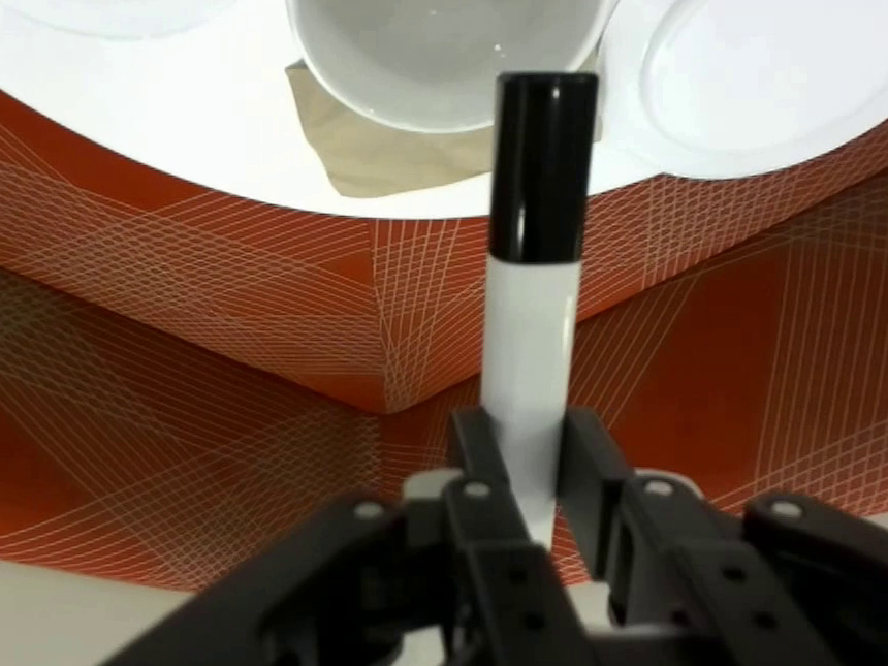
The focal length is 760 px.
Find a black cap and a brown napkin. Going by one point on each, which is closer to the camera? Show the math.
Black cap: at (545, 99), depth ≈ 13.2 cm
Brown napkin: at (384, 161), depth ≈ 45.0 cm
Comparison: 13.2 < 45.0
Closer to the camera: black cap
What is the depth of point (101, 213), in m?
0.889
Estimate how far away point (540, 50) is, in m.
0.317
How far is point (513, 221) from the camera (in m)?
0.142
